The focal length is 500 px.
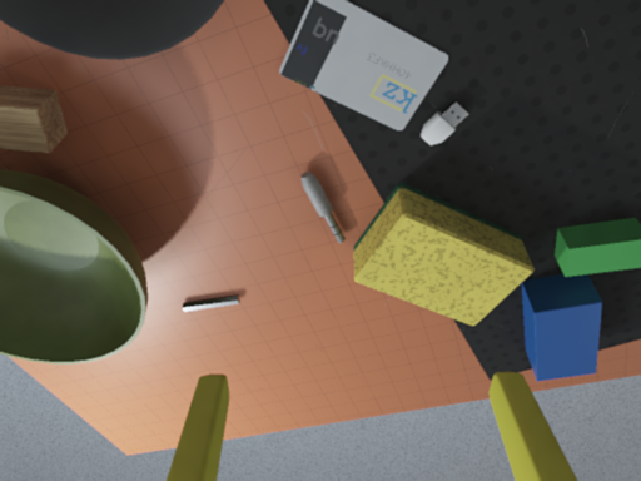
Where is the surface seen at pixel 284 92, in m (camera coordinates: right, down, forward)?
(-0.022, -0.092, 0.308)

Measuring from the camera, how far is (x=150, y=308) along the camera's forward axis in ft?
1.45

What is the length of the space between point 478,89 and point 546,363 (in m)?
0.24

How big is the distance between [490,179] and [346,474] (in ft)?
7.07

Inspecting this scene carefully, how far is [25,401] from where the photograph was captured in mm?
1903

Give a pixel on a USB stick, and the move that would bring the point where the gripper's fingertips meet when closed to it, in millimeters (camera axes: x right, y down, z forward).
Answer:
[443, 123], offset (66, -109, 179)

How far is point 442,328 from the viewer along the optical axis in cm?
44.7

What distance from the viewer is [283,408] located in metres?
0.54

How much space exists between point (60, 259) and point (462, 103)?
0.33 metres

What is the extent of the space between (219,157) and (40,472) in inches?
100.94

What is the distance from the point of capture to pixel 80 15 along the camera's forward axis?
26.9 centimetres

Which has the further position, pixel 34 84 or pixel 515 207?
pixel 515 207

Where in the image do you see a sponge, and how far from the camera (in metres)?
(440, 256), 0.338 metres

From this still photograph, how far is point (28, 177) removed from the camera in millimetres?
309

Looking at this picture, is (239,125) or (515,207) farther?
(515,207)

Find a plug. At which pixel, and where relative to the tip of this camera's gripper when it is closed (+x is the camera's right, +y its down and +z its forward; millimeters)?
(321,203), offset (-10, -63, 220)

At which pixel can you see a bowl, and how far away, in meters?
(64, 274), 0.410 meters

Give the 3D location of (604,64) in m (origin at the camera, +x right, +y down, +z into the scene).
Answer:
(0.165, -0.102, 0.289)

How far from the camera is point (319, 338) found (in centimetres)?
46.1

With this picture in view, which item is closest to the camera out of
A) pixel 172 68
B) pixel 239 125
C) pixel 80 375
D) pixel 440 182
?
pixel 172 68

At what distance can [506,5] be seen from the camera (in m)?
0.27

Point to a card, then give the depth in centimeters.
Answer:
(362, 62), 29.2 centimeters

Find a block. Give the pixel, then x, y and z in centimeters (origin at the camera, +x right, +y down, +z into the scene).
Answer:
(30,119), at (-17.1, -7.1, 29.5)
